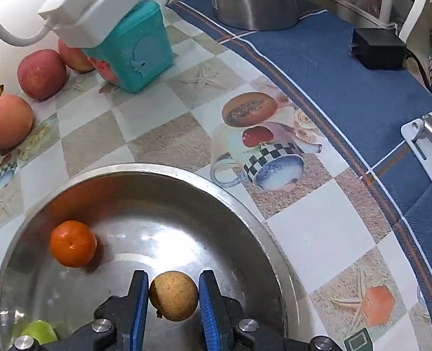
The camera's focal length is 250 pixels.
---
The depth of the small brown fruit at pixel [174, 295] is 10.5 cm.
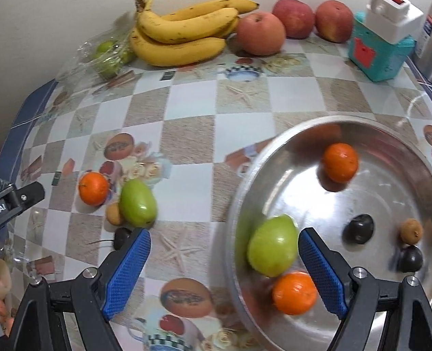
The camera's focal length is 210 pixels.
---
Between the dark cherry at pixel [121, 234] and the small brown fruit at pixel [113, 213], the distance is 2.3 cm.
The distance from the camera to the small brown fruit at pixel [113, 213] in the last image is 19.4 cm.
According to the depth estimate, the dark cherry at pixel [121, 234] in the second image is 18.7 cm from the camera.
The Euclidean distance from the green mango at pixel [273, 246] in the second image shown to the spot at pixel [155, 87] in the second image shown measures 26.1 cm.
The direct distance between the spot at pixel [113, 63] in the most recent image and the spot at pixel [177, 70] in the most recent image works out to 12.5 cm.
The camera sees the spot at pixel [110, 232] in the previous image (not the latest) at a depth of 18.1 cm.
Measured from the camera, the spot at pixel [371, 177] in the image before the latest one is 18.2 cm away.
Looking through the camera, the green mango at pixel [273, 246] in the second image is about 14.2 cm away.
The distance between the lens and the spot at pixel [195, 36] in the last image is 25.3 cm.
